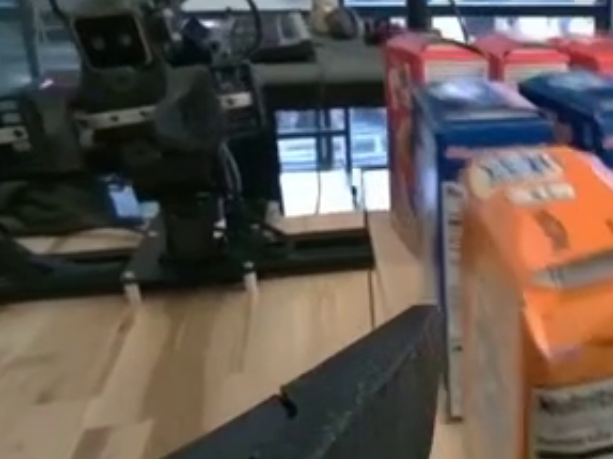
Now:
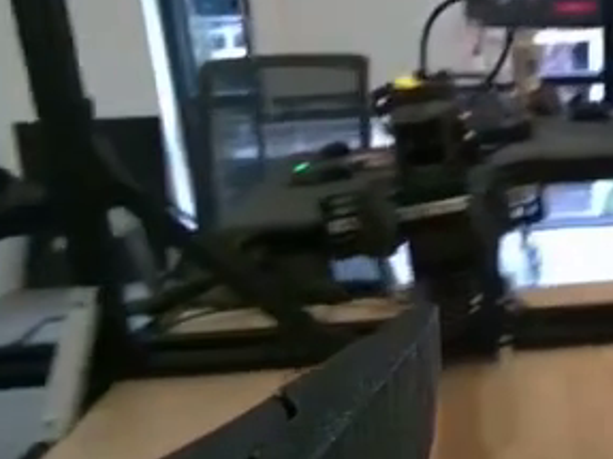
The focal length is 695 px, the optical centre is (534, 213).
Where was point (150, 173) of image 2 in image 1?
out of view
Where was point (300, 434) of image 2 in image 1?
on the gripper
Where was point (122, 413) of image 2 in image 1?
out of view
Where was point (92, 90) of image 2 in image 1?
out of view
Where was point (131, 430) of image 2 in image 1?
out of view
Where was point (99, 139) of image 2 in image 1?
out of view
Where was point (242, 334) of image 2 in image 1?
out of view
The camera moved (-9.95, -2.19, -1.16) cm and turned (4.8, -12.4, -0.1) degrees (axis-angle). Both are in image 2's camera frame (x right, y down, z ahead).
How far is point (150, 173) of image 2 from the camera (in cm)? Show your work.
In image 1: out of view, so can't triangulate
Depth by eye ≈ 341.0 cm
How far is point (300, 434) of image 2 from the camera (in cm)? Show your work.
In image 1: it moves with the camera, so can't triangulate
Depth by eye ≈ 6.6 cm
